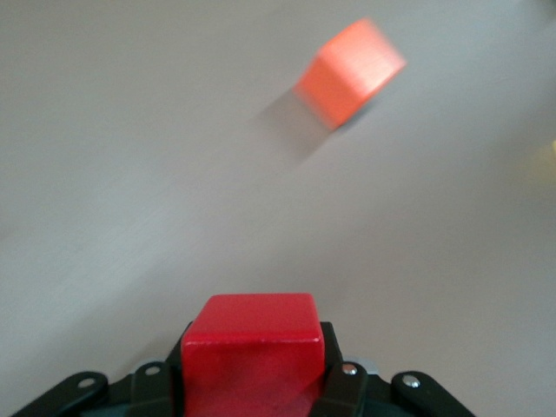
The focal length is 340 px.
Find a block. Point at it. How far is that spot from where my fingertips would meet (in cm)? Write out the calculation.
Where the fingertips would meet: pixel (259, 339), depth ≈ 16.4 cm
Block: pixel (254, 347), depth ≈ 10.9 cm
Forward = object depth - fingertip depth = 10.9 - 16.4 = -5.5 cm
Right of the fingertips ≈ 0.2 cm
Down from the fingertips ≈ -1.8 cm
Straight-line distance = √(forward² + right² + down²) = √((-5.5)² + 0.2² + (-1.8)²) = 5.8 cm
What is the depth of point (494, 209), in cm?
32.4
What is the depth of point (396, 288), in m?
0.260
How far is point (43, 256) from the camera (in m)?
0.183
